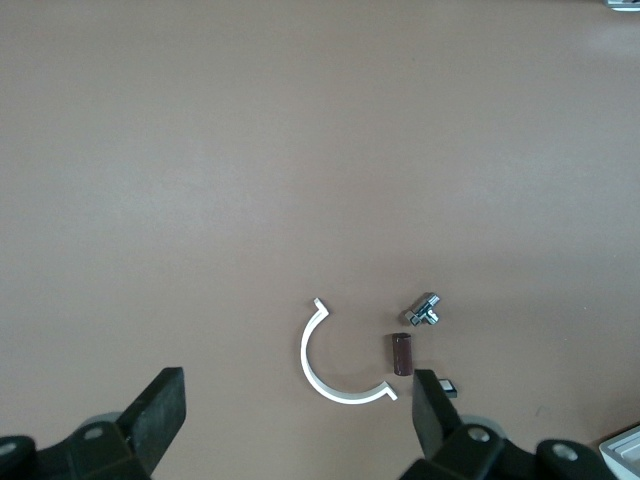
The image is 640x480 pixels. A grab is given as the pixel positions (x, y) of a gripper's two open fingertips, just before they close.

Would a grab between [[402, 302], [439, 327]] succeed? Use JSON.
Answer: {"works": true}

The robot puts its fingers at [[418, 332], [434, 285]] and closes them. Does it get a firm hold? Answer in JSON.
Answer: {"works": true}

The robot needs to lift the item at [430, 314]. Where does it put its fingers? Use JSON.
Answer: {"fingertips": [[413, 298], [437, 324]]}

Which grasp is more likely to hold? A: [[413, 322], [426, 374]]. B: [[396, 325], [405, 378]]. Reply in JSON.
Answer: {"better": "B", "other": "misses"}

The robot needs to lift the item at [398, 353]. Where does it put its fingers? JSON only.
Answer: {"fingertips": [[386, 353], [415, 351]]}

